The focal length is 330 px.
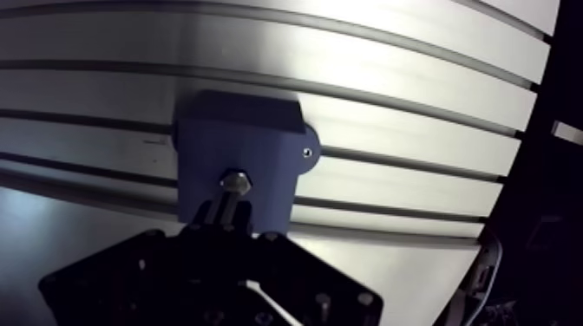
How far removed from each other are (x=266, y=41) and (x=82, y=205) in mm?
229

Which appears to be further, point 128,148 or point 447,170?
point 447,170

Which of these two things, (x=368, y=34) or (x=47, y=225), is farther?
(x=47, y=225)

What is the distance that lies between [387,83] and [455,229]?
175mm

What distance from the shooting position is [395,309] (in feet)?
1.16

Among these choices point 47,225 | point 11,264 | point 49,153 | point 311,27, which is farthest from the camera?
point 11,264

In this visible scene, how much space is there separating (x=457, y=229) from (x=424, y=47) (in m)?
0.19

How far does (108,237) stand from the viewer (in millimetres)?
296

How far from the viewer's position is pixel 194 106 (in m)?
0.20

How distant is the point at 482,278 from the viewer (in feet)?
1.08

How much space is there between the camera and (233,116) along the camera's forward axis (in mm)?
197

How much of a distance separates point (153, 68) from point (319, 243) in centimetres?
21.1

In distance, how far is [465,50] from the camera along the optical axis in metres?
0.23

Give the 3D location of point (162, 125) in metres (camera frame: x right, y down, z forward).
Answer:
(-0.104, -0.039, 0.261)

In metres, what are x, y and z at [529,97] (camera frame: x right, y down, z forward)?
(0.227, -0.070, 0.247)

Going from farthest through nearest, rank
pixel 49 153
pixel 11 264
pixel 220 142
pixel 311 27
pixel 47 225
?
pixel 11 264 → pixel 47 225 → pixel 49 153 → pixel 311 27 → pixel 220 142

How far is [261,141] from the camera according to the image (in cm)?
19.0

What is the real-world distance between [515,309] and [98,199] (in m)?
2.52

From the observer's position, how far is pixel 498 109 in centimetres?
25.3

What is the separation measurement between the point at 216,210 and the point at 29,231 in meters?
0.30

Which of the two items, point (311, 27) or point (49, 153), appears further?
point (49, 153)

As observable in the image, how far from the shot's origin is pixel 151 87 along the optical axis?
0.789 ft

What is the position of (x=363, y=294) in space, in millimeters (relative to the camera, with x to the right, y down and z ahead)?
(24, 38, 97)
